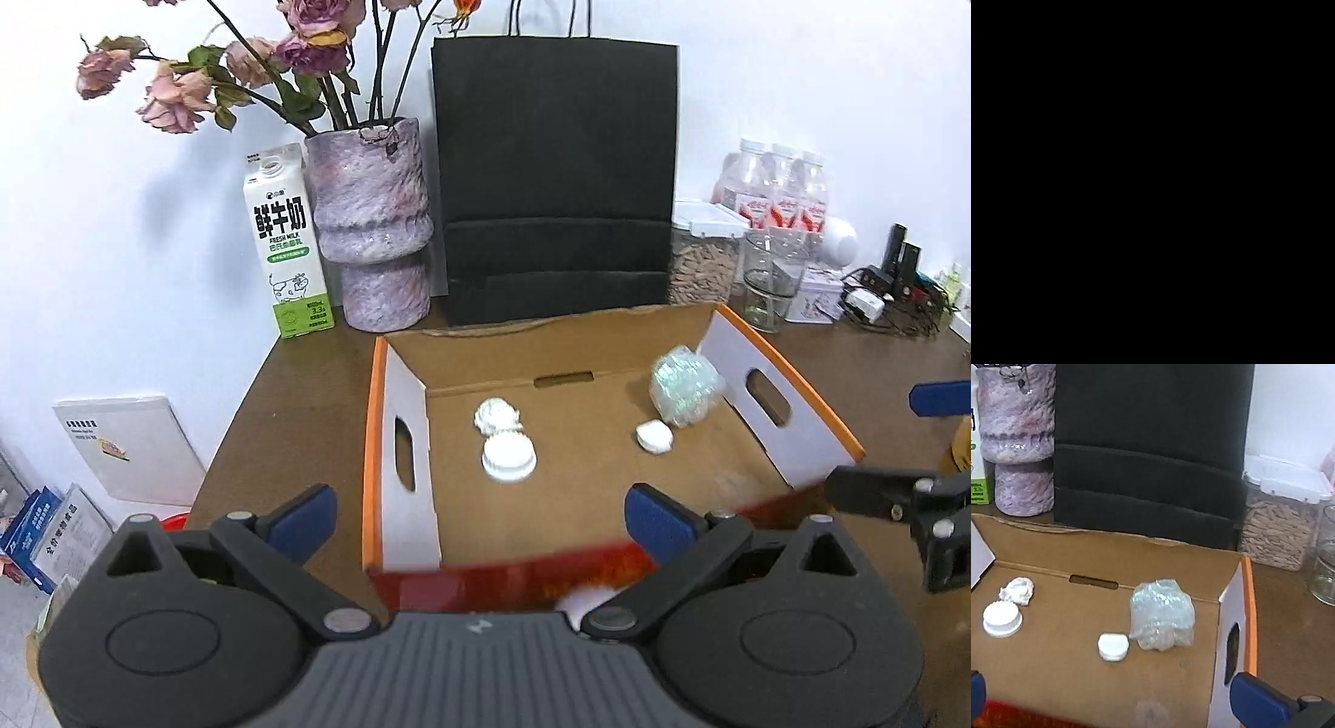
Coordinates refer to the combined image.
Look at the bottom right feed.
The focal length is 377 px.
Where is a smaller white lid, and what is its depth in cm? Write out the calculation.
Pixel: (1112, 648)
Edges: (1098, 647), (1128, 647)
Span in the image = 1128 - 1098 = 30 px
True span ~ 2.9 cm
Distance = focal length * true span / span in the image = 377 * 2.9 / 30 = 36.4 cm
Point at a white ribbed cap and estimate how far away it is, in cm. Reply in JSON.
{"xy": [1003, 620], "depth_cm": 36.8}
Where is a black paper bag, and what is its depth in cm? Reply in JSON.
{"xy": [1151, 423], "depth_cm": 43.2}
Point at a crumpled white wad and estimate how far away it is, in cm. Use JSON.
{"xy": [1018, 591], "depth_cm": 40.3}
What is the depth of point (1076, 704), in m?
0.311
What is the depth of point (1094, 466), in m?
0.491
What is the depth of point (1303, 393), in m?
0.425
